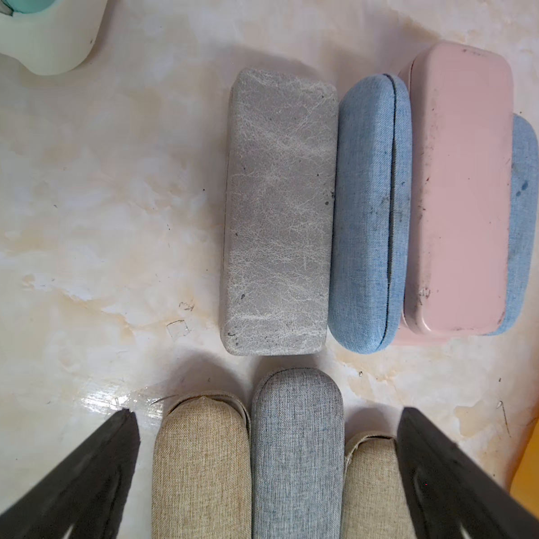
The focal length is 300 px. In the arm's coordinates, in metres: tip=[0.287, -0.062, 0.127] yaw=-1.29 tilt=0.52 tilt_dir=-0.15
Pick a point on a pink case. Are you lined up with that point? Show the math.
Pink case: pixel (461, 79)
Spot straight below the gripper: (228, 354)
Offset right in the picture: about 0.130 m
Offset up in the picture: about 0.148 m
Picture right, in the arm's axes = (cos(yaw), sin(yaw)) = (cos(-1.29), sin(-1.29)) = (0.277, -0.961)
Picture up, in the arm's axes = (-sin(yaw), cos(yaw)) = (0.961, 0.277)
Move = offset right * picture right + offset up * picture up = 0.130 * (0.277, -0.961) + 0.148 * (0.961, 0.277) = (0.178, -0.084) m
Target = tip + move = (0.287, -0.062) + (0.178, -0.084) = (0.465, -0.146) m
Length of the move = sqrt(0.178^2 + (-0.084)^2) = 0.197 m
Lined up (within 0.02 m)? 0.197 >= 0.02, so no
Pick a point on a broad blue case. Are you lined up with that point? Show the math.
Broad blue case: pixel (374, 131)
Spot straight below the gripper: (228, 354)
Offset right in the picture: about 0.079 m
Offset up in the picture: about 0.118 m
Picture right, in the arm's axes = (cos(yaw), sin(yaw)) = (cos(-1.29), sin(-1.29)) = (0.277, -0.961)
Picture up, in the arm's axes = (-sin(yaw), cos(yaw)) = (0.961, 0.277)
Move = offset right * picture right + offset up * picture up = 0.079 * (0.277, -0.961) + 0.118 * (0.961, 0.277) = (0.135, -0.043) m
Target = tip + move = (0.287, -0.062) + (0.135, -0.043) = (0.422, -0.105) m
Length of the move = sqrt(0.135^2 + (-0.043)^2) = 0.142 m
Lined up (within 0.02 m)? 0.142 >= 0.02, so no
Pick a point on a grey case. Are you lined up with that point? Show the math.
Grey case: pixel (275, 274)
Spot straight below the gripper: (228, 354)
Offset right in the picture: about 0.028 m
Offset up in the picture: about 0.044 m
Picture right, in the arm's axes = (cos(yaw), sin(yaw)) = (cos(-1.29), sin(-1.29)) = (0.277, -0.961)
Picture up, in the arm's axes = (-sin(yaw), cos(yaw)) = (0.961, 0.277)
Move = offset right * picture right + offset up * picture up = 0.028 * (0.277, -0.961) + 0.044 * (0.961, 0.277) = (0.050, -0.015) m
Target = tip + move = (0.287, -0.062) + (0.050, -0.015) = (0.337, -0.077) m
Length of the move = sqrt(0.050^2 + (-0.015)^2) = 0.052 m
Lined up (within 0.02 m)? 0.052 >= 0.02, so no
